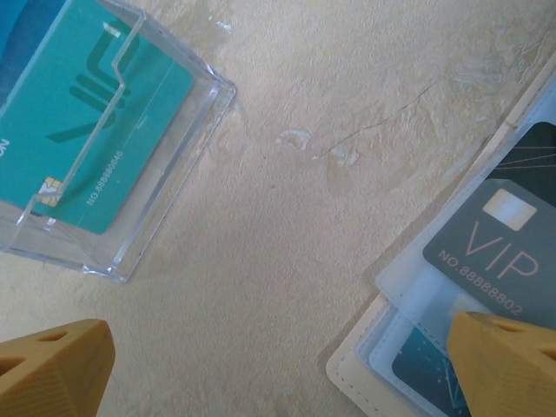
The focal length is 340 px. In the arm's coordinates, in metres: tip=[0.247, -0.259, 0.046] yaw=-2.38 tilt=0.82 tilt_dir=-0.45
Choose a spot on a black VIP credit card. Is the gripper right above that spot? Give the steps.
Black VIP credit card: at (495, 248)
Going straight down, the gripper lands at: (307, 325)
Gap right in the picture ≈ 0.060 m
Gap up in the picture ≈ 0.024 m
Picture right, in the arm's axes = (cos(yaw), sin(yaw)) = (cos(-2.38), sin(-2.38)) = (-0.724, -0.690)
Picture up, in the arm's axes = (-sin(yaw), cos(yaw)) = (0.690, -0.724)
Move = gap right × picture right + gap up × picture up = 0.060 × (-0.724, -0.690) + 0.024 × (0.690, -0.724) = (-0.027, -0.059) m
New position = tip + move = (0.247, -0.259) + (-0.027, -0.059) = (0.220, -0.318) m
Length of the move = √((-0.027)² + (-0.059)²) = 0.065 m
Lined up (within 0.02 m)? 0.065 ≥ 0.02, so no
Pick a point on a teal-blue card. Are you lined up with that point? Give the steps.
Teal-blue card: at (58, 99)
Going straight down, the gripper lands at: (307, 325)
Gap right in the picture ≈ -0.090 m
Gap up in the picture ≈ 0.086 m
Picture right, in the arm's axes = (cos(yaw), sin(yaw)) = (cos(-2.38), sin(-2.38)) = (-0.724, -0.690)
Picture up, in the arm's axes = (-sin(yaw), cos(yaw)) = (0.690, -0.724)
Move = gap right × picture right + gap up × picture up = -0.090 × (-0.724, -0.690) + 0.086 × (0.690, -0.724) = (0.124, 0.000) m
New position = tip + move = (0.247, -0.259) + (0.124, 0.000) = (0.371, -0.259) m
Length of the move = √(0.124² + 0.000²) = 0.124 m
Lined up (within 0.02 m)? 0.124 ≥ 0.02, so no
